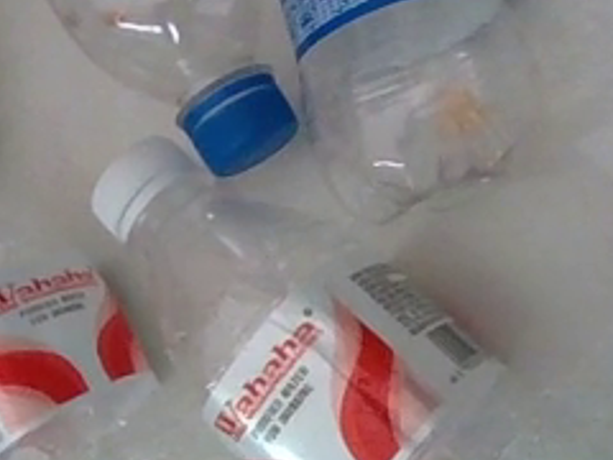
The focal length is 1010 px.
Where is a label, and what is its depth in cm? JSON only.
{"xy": [325, 402], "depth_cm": 24.2}
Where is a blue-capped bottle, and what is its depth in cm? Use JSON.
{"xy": [417, 65], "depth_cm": 25.0}
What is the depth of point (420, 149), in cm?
25.0
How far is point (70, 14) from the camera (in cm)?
30.3
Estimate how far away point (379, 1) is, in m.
0.248
